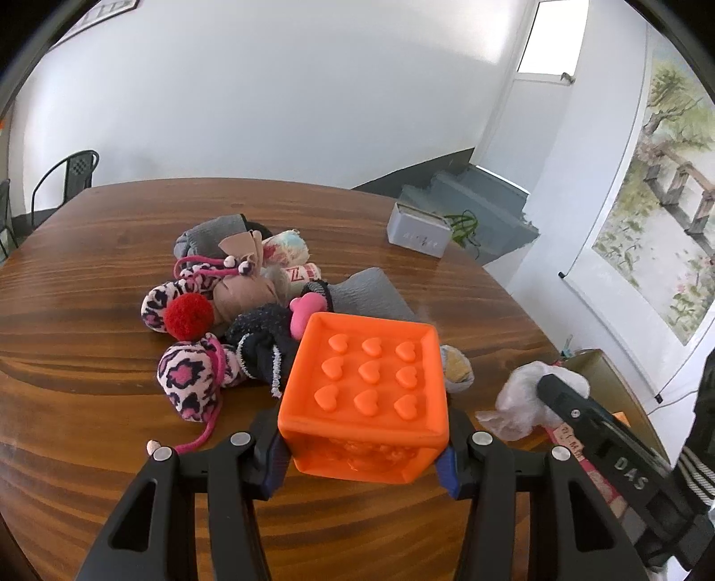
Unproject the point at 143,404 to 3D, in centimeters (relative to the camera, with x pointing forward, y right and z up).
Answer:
(14.9, -16.2, -6.7)

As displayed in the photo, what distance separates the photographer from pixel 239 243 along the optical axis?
0.234 meters

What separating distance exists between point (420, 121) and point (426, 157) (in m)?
0.283

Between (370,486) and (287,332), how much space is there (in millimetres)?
123

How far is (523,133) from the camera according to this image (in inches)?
50.39

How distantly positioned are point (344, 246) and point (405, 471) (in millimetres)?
368

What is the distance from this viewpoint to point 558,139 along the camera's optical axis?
983mm

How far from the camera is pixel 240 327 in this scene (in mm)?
184

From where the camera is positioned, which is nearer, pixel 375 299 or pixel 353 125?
pixel 375 299

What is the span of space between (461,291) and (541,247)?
116.6cm

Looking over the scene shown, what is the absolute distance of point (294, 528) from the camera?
0.414 feet

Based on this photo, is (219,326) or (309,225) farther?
(309,225)

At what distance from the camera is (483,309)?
1.287 feet

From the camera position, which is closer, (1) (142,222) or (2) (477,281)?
(1) (142,222)

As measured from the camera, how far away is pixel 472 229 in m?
1.239

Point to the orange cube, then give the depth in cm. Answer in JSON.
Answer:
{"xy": [364, 393], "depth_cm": 8.4}

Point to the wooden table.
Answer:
(90,321)

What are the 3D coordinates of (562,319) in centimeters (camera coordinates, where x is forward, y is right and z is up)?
(107.4, 97.3, -2.1)

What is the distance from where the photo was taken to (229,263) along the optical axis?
0.214 m
